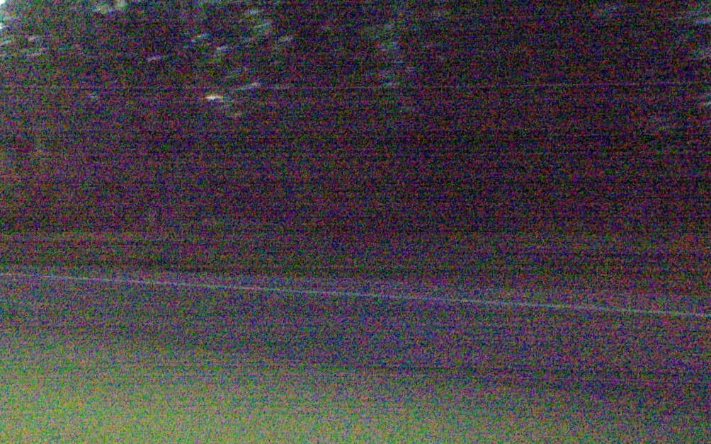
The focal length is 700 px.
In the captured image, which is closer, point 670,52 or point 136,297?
point 136,297

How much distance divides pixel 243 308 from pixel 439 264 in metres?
7.54

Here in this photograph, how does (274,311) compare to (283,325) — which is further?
(274,311)

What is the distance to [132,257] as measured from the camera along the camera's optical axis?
20967 mm

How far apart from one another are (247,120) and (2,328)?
28794 millimetres

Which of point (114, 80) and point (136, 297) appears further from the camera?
point (114, 80)

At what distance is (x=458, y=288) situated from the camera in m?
14.7

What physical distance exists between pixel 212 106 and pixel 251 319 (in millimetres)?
31471

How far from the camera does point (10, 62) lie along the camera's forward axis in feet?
188

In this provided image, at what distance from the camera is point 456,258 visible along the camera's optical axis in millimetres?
15806

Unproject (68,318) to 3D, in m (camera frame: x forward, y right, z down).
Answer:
(9.79, -4.23, 1.37)

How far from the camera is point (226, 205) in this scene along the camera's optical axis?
35814mm

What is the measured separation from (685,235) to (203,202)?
76.7ft

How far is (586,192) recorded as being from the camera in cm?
4966

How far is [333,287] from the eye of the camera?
1481 centimetres

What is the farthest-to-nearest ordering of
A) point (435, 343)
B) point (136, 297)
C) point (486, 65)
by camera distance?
1. point (486, 65)
2. point (136, 297)
3. point (435, 343)

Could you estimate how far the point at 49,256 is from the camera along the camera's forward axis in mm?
21411

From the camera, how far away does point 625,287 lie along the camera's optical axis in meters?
14.7

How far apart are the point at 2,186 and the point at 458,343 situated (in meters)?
42.9

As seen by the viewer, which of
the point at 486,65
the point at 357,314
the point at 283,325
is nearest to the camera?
the point at 283,325

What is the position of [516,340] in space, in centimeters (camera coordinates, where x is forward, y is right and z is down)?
(883, 191, 137)

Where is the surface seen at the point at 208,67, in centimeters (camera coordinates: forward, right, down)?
(3523, -762, -769)

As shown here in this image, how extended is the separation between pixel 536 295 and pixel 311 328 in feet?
19.1
